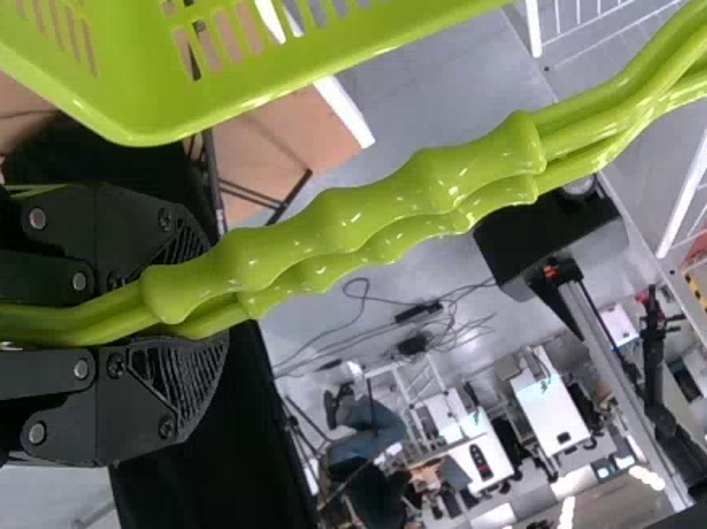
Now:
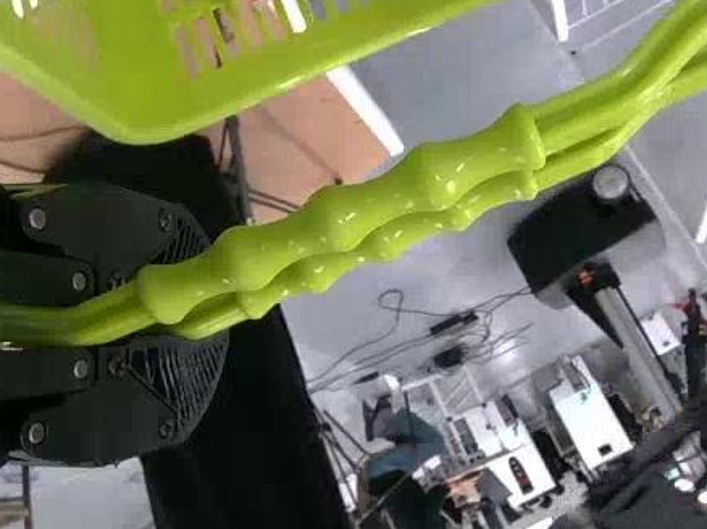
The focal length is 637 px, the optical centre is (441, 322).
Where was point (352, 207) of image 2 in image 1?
moved
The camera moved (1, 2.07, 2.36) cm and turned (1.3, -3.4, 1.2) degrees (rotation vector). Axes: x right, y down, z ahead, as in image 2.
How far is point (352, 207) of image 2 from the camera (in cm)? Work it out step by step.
Match in image 1: it moved, so can't triangulate
Depth ≈ 14.1 cm
